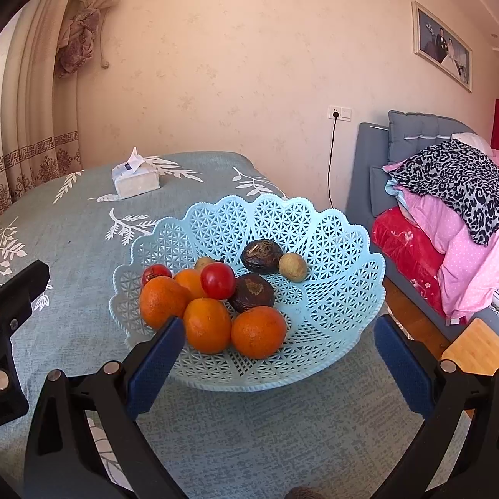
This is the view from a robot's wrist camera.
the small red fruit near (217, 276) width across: 3 cm
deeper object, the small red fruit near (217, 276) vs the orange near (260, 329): the small red fruit
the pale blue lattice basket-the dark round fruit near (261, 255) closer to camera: the pale blue lattice basket
